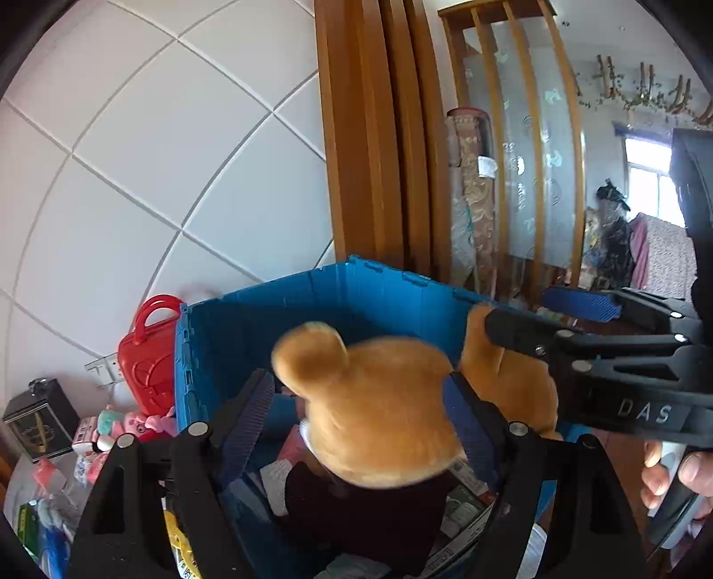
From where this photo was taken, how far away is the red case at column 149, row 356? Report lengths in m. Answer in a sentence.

The red case at column 149, row 356 is at a depth of 0.451 m.

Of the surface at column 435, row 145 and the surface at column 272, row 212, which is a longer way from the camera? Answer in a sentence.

Out of the surface at column 435, row 145 and the surface at column 272, row 212, the one further from the camera is the surface at column 435, row 145.

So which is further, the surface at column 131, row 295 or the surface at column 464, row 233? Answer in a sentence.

As for the surface at column 131, row 295 and the surface at column 464, row 233, the farther away is the surface at column 464, row 233.

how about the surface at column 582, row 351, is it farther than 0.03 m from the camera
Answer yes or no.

Yes.

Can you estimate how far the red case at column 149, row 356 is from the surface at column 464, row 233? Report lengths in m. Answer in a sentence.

The actual distance between the surface at column 464, row 233 and the red case at column 149, row 356 is close to 1.123 m.

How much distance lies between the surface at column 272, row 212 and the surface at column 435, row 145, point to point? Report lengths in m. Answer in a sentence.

Going straight from the surface at column 272, row 212 to the surface at column 435, row 145 covers 0.605 m.

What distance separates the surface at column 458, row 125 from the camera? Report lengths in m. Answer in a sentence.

The depth of the surface at column 458, row 125 is 0.929 m.

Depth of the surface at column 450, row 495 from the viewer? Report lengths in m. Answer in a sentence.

The depth of the surface at column 450, row 495 is 0.281 m.

